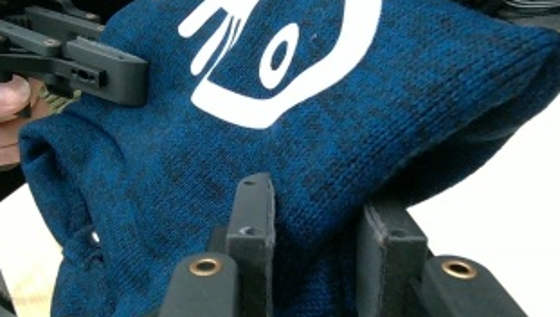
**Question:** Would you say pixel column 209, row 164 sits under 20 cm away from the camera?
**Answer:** yep

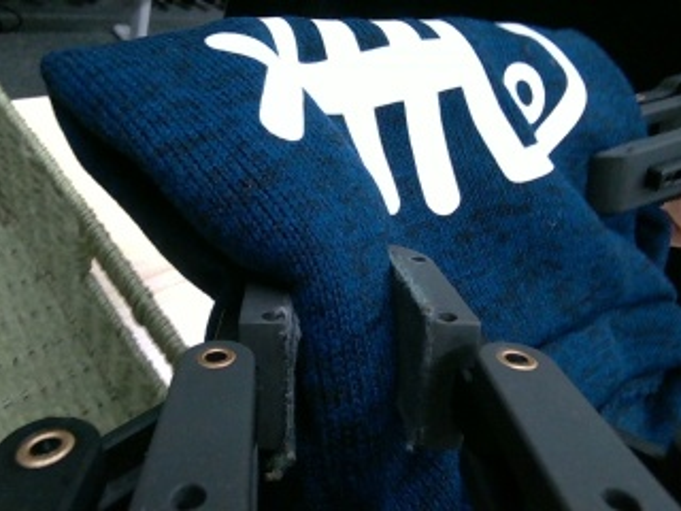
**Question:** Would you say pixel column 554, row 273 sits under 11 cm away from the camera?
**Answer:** nope

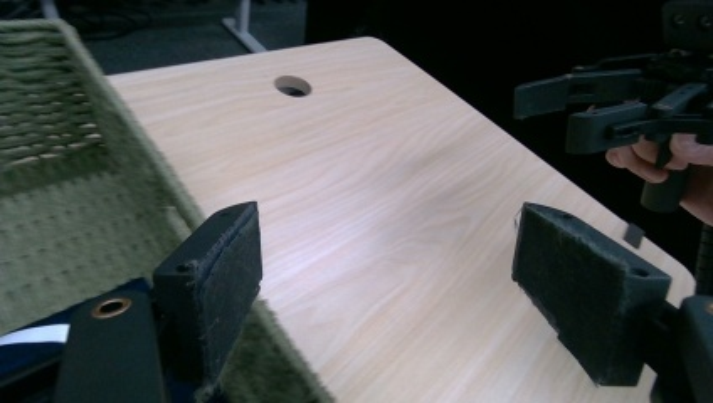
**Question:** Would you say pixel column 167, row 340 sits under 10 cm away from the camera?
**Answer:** yep

